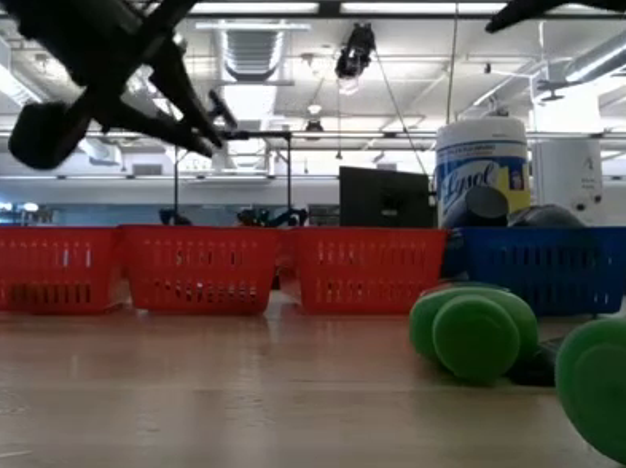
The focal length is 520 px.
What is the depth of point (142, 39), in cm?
33.3
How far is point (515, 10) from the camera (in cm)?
39.4
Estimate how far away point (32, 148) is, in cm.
34.9
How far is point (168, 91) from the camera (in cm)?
34.0
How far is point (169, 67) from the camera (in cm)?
33.0
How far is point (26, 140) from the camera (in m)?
0.354
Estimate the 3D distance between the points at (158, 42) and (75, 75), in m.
0.058
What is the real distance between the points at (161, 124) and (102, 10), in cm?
8.0
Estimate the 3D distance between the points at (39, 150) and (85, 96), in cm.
4.9
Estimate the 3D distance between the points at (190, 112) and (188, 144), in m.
0.025
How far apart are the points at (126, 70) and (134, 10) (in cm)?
4.4
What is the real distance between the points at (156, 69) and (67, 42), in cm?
5.7
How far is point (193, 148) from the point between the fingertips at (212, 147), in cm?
1.7
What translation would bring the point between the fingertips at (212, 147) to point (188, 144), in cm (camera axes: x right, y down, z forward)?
-1.6, -0.1, -1.2
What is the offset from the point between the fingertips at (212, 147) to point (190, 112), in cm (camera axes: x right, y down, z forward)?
-1.4, -2.1, -2.7
